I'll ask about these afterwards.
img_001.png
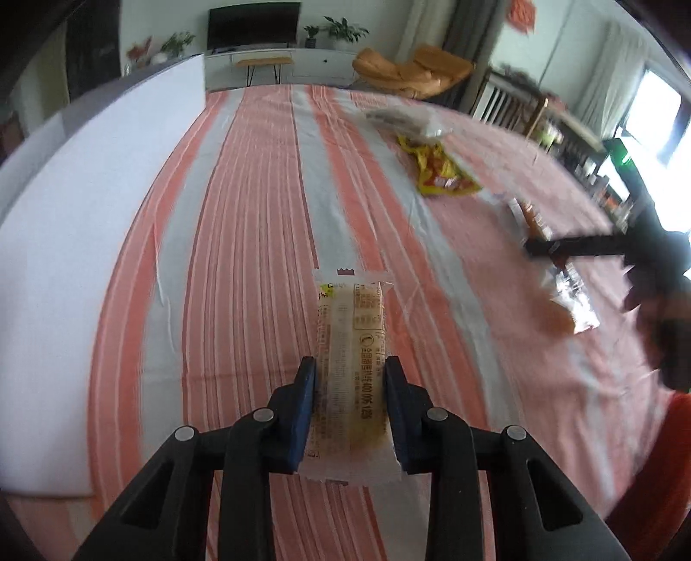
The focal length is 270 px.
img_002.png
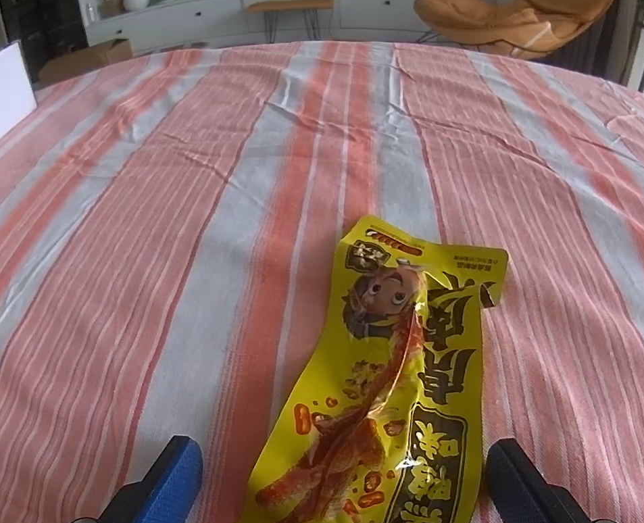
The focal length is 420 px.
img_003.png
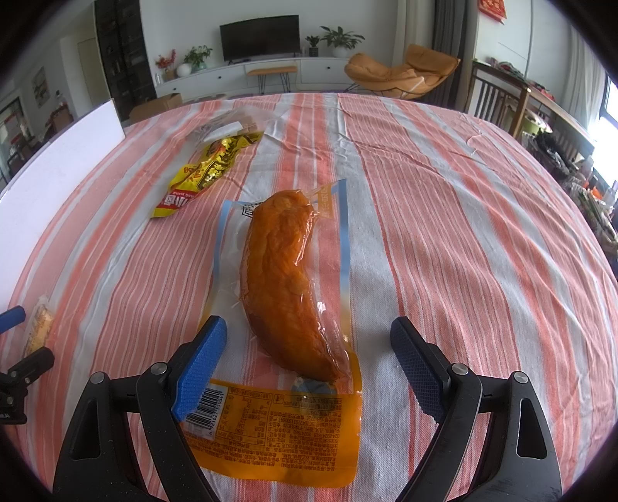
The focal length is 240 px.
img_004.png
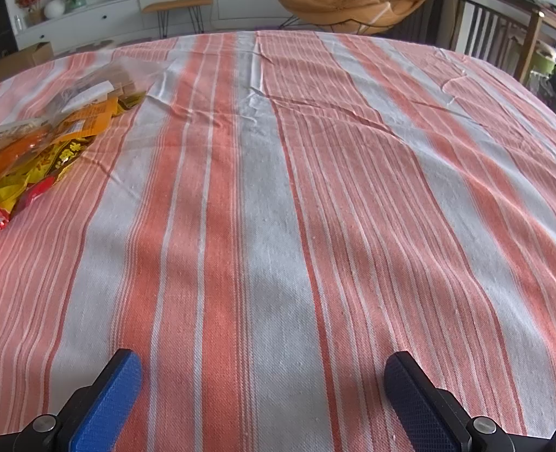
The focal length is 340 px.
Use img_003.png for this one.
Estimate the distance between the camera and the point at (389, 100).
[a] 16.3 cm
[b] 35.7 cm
b
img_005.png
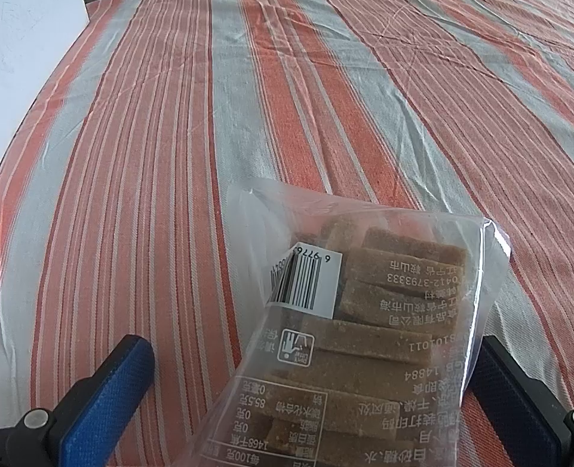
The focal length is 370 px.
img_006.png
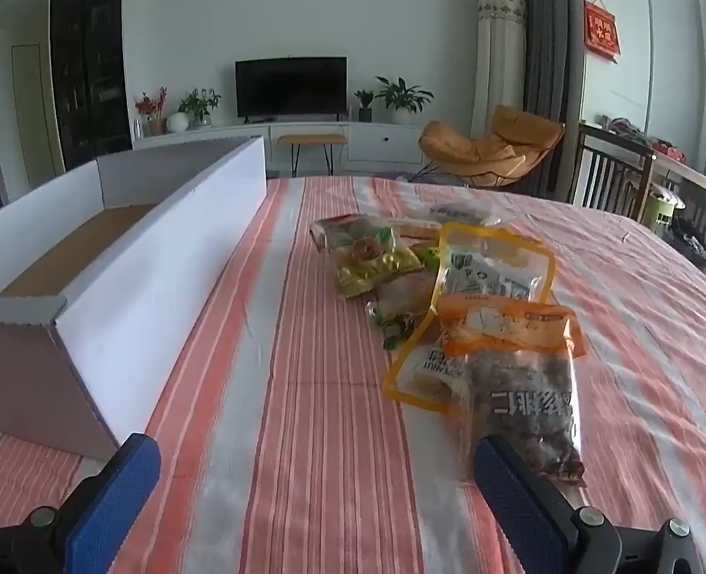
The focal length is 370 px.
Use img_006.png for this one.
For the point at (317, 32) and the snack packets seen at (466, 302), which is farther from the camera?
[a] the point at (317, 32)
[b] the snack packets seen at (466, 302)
a
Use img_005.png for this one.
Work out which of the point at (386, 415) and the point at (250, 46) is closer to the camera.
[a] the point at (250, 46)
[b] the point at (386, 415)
b
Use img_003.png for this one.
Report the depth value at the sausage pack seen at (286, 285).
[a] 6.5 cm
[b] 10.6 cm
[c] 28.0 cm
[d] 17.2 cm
b
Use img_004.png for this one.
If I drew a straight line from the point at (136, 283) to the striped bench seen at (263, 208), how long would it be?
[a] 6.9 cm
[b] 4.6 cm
a
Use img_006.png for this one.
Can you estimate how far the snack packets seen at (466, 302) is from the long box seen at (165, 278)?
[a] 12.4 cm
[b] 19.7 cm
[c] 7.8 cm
b
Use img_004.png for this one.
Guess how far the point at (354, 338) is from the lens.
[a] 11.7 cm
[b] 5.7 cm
a
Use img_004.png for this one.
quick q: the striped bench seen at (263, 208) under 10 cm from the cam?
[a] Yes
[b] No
b
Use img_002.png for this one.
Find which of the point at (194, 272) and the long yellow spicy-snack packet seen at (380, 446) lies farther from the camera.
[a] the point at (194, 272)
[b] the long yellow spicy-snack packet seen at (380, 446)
a
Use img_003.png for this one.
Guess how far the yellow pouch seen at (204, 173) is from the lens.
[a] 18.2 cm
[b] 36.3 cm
a
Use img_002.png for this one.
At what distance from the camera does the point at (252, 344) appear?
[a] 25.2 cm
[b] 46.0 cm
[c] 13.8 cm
c
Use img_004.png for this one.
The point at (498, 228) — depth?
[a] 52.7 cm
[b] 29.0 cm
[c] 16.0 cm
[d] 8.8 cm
c
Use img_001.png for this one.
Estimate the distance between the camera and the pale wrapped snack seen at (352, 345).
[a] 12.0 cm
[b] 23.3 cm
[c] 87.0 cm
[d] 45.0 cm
a
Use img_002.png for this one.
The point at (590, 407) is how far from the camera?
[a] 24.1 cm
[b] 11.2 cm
b
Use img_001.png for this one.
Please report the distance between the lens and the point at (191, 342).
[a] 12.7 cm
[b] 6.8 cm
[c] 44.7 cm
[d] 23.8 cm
a
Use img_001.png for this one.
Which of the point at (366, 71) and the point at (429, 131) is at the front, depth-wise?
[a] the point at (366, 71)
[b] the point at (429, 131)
b
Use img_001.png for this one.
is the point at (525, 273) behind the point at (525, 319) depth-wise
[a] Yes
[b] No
a
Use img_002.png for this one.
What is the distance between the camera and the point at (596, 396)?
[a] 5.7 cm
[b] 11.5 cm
b
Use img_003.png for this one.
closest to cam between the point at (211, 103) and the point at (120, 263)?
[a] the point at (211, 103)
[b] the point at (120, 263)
b
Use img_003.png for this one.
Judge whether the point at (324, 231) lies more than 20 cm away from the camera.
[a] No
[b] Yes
a
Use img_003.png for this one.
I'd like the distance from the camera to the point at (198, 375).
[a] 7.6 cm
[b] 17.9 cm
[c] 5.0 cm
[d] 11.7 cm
a
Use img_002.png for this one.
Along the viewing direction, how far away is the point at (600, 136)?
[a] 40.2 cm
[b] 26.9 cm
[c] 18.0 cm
b
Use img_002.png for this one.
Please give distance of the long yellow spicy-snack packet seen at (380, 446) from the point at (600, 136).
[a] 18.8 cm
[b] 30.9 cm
b
